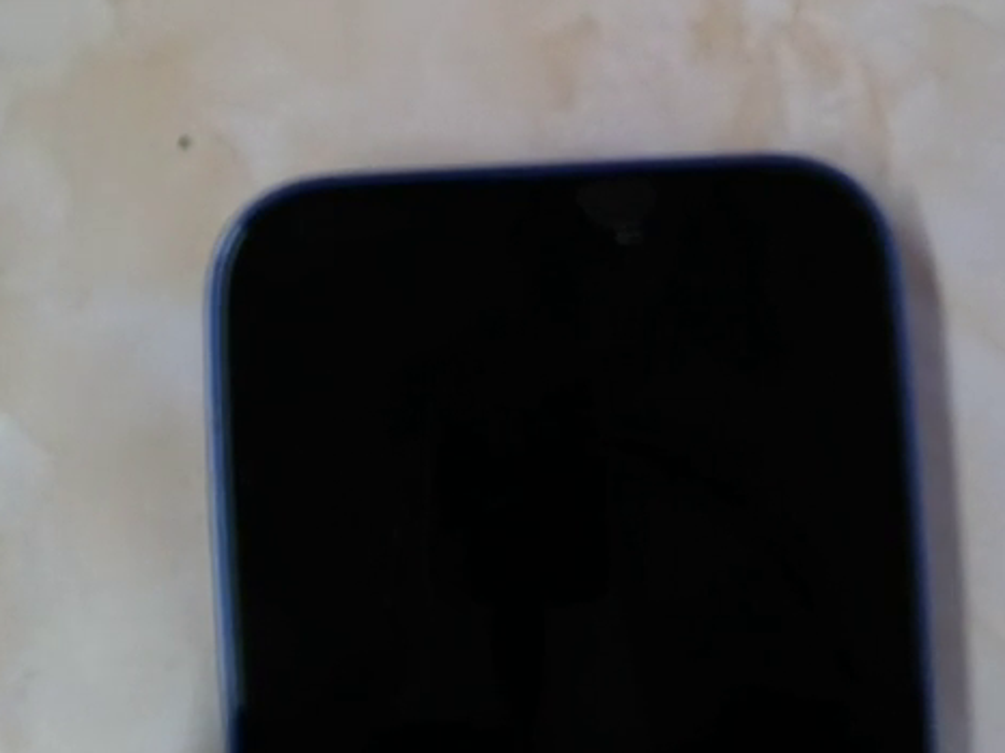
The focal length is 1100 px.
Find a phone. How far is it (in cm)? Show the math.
Location: (567, 498)
Edges: (215, 495), (910, 469)
Size in pixels = √((910 - 215)² + (495 - 469)²) = 695 px
True size ≈ 7.3 cm
Distance from the camera = focal length · true size / size in pixels = 1100 · 7.3 / 695 = 11.6 cm
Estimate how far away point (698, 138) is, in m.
0.124
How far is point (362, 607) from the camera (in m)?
0.108
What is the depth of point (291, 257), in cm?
11.2
